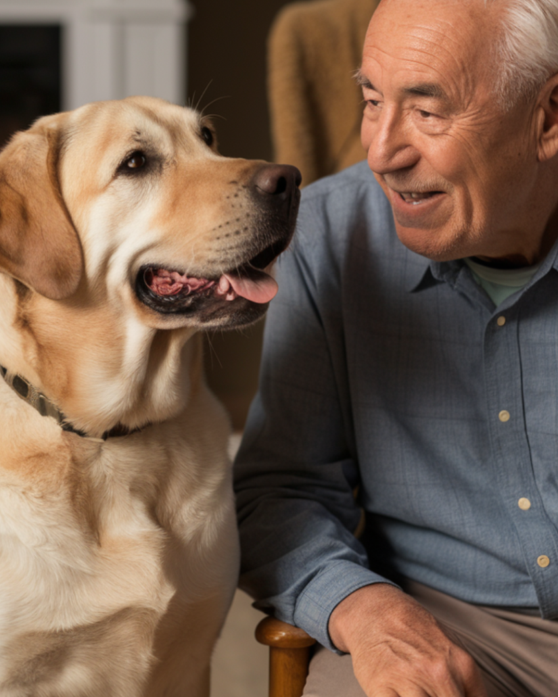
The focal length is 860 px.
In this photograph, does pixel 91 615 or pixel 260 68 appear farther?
pixel 260 68

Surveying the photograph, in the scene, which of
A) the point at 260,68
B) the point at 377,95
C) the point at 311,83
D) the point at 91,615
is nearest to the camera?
the point at 91,615

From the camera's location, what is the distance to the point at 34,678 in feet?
3.41

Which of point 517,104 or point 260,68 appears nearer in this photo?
point 517,104

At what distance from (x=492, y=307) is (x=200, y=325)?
453mm

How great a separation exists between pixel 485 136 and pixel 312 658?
0.76m

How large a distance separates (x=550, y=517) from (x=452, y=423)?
0.19 m

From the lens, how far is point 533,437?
49.2 inches

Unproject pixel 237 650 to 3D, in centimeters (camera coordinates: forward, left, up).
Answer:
(229, 11, -80)

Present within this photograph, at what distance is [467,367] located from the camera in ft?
4.25

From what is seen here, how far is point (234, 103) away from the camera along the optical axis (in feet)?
11.9

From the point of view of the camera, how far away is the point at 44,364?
1080 millimetres

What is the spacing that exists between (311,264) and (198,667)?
2.04ft

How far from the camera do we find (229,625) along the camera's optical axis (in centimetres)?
244

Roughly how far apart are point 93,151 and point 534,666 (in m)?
0.95

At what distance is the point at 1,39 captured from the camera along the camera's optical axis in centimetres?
303

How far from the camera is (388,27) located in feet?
3.95

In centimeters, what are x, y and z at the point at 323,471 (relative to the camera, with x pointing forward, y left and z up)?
(133, -7, -19)

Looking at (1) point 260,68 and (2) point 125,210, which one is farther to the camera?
(1) point 260,68

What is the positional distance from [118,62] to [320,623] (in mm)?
2405

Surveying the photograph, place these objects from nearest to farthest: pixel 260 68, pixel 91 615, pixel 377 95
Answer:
pixel 91 615 → pixel 377 95 → pixel 260 68

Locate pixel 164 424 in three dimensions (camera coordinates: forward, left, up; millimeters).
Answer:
(1171, 155, -102)

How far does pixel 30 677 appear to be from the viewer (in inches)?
40.8
